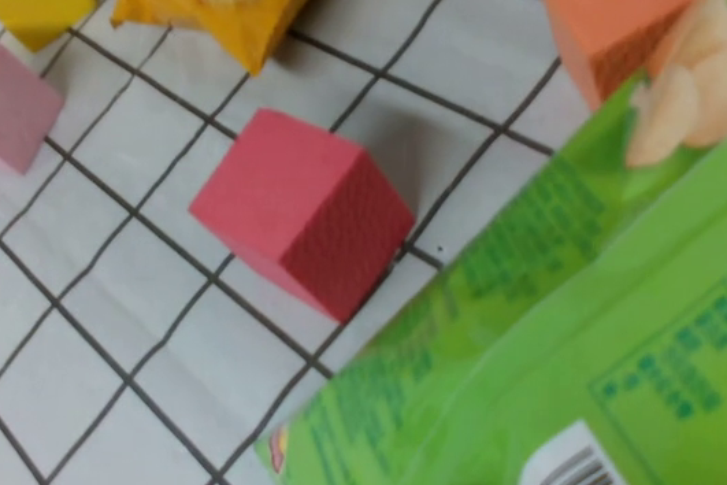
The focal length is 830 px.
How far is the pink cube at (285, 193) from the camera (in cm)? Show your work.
Actual size ≈ 5.0 cm
Edges: (228, 154), (388, 263)
Apparent size = √((388 - 228)² + (263 - 154)²) = 194 px
Distance from the camera = focal length × actual size / apparent size = 830 × 5.0 / 194 = 21.4 cm
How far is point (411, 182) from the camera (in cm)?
22.9
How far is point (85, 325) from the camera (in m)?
0.26
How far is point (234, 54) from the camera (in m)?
0.26
